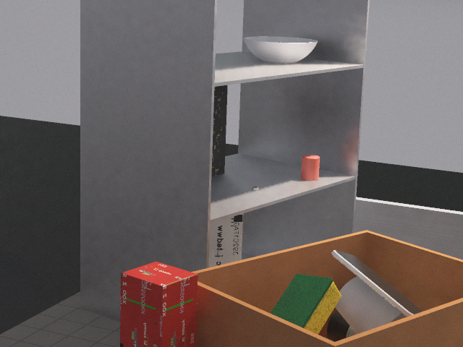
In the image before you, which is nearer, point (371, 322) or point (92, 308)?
point (371, 322)

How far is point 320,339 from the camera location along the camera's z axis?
108.6cm

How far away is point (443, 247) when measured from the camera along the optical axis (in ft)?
5.894

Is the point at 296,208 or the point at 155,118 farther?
the point at 296,208

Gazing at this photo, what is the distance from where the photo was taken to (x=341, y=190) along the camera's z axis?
175.9cm

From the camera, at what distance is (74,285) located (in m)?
3.509

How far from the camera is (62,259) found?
12.455ft

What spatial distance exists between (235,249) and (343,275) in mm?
220

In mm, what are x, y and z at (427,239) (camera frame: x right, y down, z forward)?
(383, 130, 1807)

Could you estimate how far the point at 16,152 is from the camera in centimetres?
583.0

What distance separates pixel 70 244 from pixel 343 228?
241.7 cm

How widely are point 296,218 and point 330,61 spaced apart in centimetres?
32.4

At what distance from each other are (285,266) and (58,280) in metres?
2.275

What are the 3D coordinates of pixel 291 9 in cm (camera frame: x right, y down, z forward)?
(11.6, -31.3, 176.6)

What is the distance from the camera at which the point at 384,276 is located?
1.515 meters

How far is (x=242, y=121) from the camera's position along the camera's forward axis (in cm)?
188.2

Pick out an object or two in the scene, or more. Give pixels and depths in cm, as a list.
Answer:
- bowl (280, 49): 163.1 cm
- phone (377, 283): 130.0 cm

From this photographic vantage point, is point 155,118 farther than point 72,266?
No
